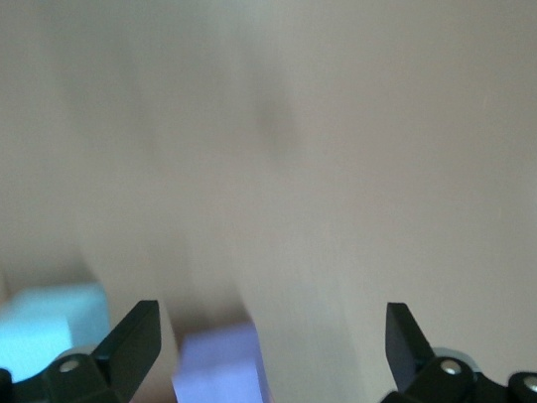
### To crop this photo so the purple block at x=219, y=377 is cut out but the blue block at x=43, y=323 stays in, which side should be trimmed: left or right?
right

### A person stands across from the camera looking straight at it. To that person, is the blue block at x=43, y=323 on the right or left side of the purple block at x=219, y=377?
right

